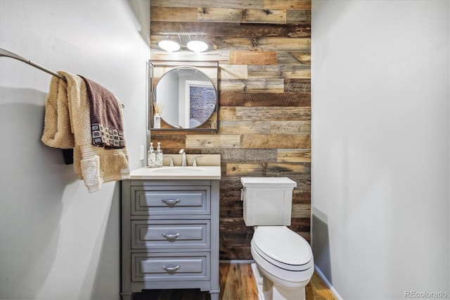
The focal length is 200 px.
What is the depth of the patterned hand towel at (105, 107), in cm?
88.2
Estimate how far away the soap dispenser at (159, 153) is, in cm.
185.5
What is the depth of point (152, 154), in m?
1.839
